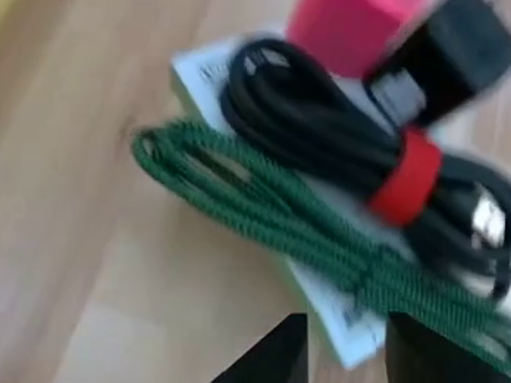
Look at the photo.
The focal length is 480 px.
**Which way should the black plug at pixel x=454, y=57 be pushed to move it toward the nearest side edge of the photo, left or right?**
right

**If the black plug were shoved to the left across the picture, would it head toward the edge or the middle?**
the middle

